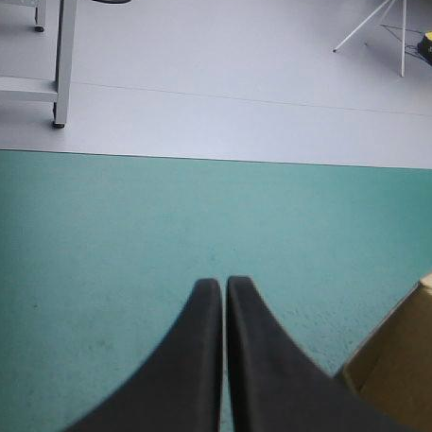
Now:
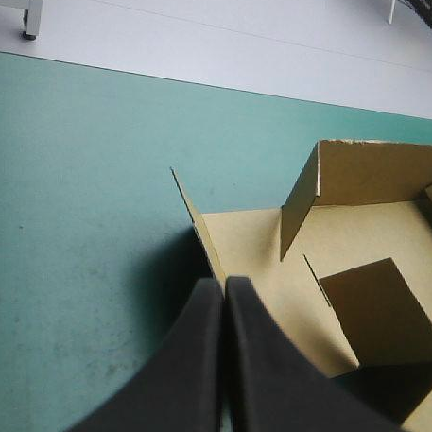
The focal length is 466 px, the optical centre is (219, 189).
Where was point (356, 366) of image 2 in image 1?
hidden
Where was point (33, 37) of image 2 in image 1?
[62, 125]
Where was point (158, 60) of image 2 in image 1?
[178, 134]
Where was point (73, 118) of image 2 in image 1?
[84, 202]
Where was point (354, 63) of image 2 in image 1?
[369, 117]
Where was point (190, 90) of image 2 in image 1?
[191, 165]
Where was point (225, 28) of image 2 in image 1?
[240, 98]
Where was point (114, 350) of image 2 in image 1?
hidden
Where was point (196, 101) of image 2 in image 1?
[197, 175]
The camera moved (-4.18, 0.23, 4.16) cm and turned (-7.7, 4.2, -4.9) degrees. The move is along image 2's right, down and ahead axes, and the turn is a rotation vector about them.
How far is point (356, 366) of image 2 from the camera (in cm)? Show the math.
In image 1: hidden, so can't triangulate
Depth ≈ 41.9 cm
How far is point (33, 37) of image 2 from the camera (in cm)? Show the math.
In image 1: (62, 125)
Lens distortion: small
With the camera's turn undone = (62, 125) rotated by (7.7, -4.2, 4.9) degrees = (27, 41)
Shift in x = 27 - 33 = -6 px, too small to triangulate
Depth ≈ 168.7 cm
